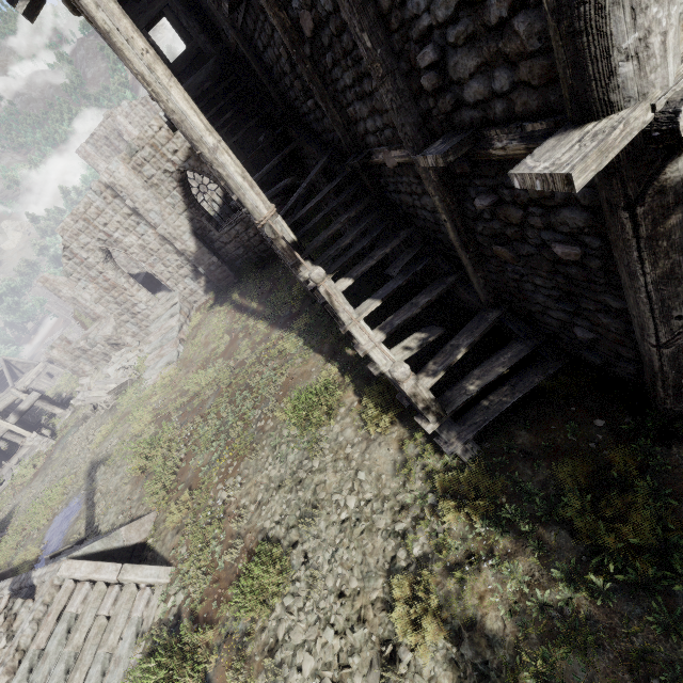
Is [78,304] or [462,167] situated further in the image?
[78,304]

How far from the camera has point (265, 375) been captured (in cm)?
1091

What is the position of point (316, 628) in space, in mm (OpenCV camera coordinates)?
(-366, 4185, 4988)

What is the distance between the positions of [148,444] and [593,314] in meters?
13.3

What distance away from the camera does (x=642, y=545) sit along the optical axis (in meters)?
3.30

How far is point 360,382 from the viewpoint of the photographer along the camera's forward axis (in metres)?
7.96

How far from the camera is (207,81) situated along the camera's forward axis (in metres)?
8.84

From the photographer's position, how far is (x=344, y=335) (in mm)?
9672

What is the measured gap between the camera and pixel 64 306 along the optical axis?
75625 millimetres

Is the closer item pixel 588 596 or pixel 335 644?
pixel 588 596

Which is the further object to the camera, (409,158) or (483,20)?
(409,158)

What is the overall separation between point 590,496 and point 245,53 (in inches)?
388

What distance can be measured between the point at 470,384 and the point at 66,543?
46.4 ft

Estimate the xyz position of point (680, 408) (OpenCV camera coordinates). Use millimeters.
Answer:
(3699, 728, 3729)

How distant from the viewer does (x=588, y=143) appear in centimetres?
207

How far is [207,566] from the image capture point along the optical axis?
7055mm

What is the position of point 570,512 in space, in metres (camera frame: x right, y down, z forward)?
(2.58, 1.93, 3.86)

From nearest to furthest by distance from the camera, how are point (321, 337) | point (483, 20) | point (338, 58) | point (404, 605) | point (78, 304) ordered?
1. point (483, 20)
2. point (404, 605)
3. point (338, 58)
4. point (321, 337)
5. point (78, 304)

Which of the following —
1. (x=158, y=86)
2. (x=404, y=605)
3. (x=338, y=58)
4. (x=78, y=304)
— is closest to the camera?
(x=404, y=605)

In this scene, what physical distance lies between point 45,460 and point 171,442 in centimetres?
1444

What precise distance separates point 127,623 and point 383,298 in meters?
8.38

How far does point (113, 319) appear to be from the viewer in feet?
72.1

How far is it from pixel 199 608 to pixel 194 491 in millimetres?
2813
